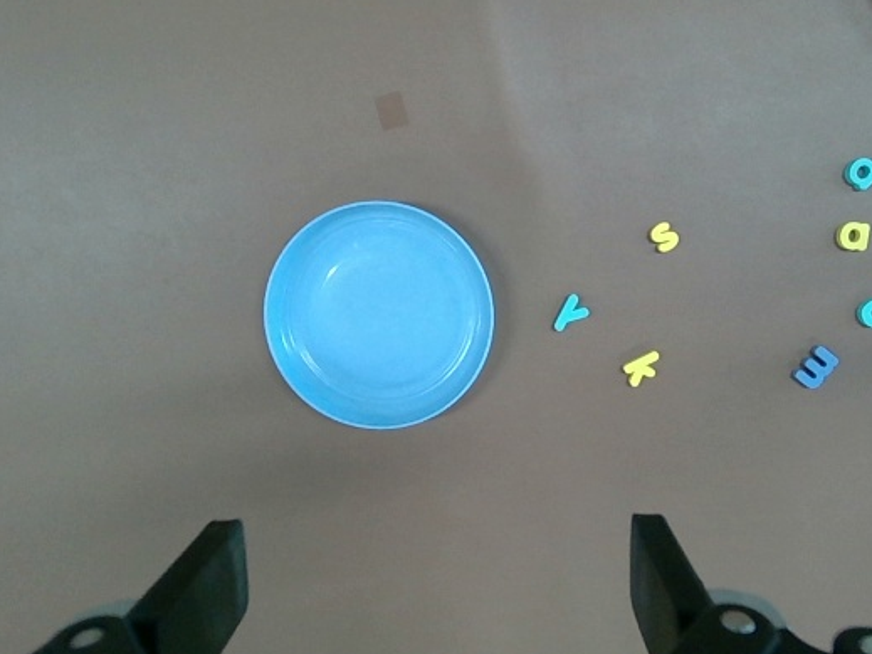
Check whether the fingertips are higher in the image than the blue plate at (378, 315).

no

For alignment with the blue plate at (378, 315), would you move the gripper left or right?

left

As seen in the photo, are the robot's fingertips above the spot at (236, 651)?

yes

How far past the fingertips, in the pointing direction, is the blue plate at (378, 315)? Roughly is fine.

roughly 16 inches

